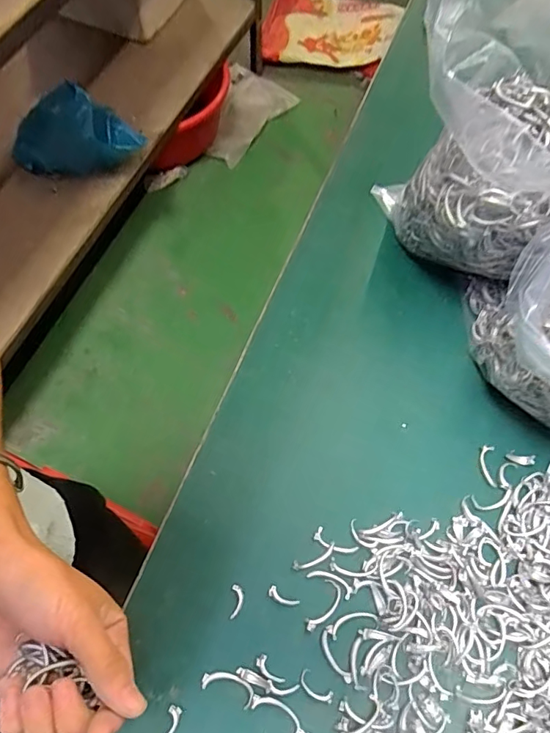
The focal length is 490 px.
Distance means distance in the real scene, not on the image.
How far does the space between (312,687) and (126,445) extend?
84.4 centimetres

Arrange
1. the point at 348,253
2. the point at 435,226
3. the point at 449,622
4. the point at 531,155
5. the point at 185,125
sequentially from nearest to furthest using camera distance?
the point at 449,622 < the point at 531,155 < the point at 435,226 < the point at 348,253 < the point at 185,125

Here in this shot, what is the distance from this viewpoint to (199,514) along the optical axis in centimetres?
30.8

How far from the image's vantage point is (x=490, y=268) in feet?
1.239

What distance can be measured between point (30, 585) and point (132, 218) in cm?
129.1

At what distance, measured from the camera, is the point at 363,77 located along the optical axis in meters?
1.555

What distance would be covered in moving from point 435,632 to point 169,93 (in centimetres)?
144.8

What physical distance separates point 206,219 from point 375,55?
68.6 centimetres

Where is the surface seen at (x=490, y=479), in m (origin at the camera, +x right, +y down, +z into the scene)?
(0.150, 0.082, 0.335)

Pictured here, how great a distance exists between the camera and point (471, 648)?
0.276 metres

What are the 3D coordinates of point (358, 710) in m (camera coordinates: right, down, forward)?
(0.049, 0.200, 0.257)

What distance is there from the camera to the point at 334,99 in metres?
1.573

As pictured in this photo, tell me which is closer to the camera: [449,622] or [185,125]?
[449,622]

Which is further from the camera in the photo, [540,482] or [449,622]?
[540,482]

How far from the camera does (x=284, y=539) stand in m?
0.305

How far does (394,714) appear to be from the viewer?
0.257 metres

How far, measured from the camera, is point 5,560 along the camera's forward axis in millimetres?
234

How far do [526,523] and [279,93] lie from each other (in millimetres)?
1541

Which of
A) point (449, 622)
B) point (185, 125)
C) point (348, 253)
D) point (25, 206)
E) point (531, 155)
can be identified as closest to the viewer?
point (449, 622)

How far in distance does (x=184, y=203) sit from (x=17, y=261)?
0.461m

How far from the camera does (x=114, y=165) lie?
113.6 cm

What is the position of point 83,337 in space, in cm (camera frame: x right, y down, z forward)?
(-46.9, -5.7, 122.3)

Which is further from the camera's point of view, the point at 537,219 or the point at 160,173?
the point at 160,173
